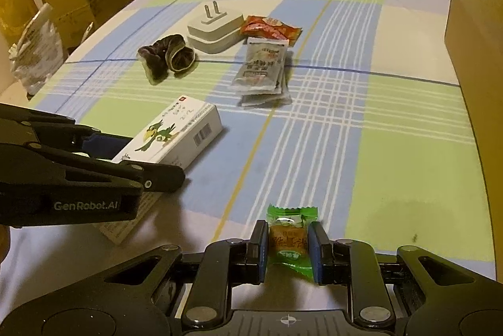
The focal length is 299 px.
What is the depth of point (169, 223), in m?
0.19
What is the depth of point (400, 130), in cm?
22.0
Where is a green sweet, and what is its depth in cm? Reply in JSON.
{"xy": [290, 240], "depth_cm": 13.7}
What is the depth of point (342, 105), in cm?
24.4
